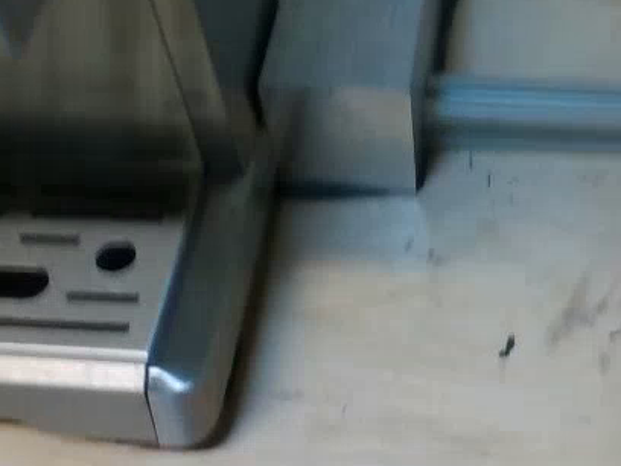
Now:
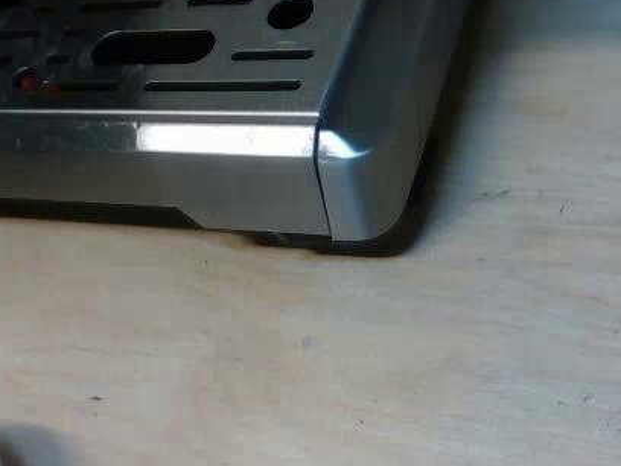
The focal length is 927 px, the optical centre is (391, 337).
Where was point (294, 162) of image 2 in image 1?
[128, 395]
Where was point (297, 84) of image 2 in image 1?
[127, 325]
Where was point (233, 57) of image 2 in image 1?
[67, 295]
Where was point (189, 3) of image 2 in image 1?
[21, 239]
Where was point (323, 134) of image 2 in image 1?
[151, 371]
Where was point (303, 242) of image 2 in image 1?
[131, 442]
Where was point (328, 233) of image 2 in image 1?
[155, 440]
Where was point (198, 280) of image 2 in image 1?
out of view
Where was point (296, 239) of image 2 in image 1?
[126, 440]
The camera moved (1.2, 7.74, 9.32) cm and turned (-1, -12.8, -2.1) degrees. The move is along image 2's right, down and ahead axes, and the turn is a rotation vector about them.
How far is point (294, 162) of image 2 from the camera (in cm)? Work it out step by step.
In image 1: (128, 395)
Lens distortion: small
Corrected for the turn = (128, 395) rotated by (1, 12.8, 2.1) degrees = (340, 371)
Parallax in y = 371 - 162 = 209 px
Pixels from centre = 371 - 337 = 34 px
Depth = (focal length * move down - pixels from centre * move ahead) / parallax = (927 * 7.74 - 34 * 9.32) / 209 = (7174.98 - 316.88) / 209 = 6858.1 / 209 = 32.8 cm
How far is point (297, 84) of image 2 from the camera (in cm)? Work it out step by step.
In image 1: (127, 325)
Lens distortion: small
Corrected for the turn = (127, 325) rotated by (1, 12.8, 2.1) degrees = (342, 304)
Parallax in y = 304 - 84 = 220 px
Pixels from centre = 304 - 337 = -33 px
Depth = (focal length * move down - pixels from centre * move ahead) / parallax = (927 * 7.74 - (-33) * 9.32) / 220 = (7174.98 - (-307.56)) / 220 = 7482.54 / 220 = 34.0 cm
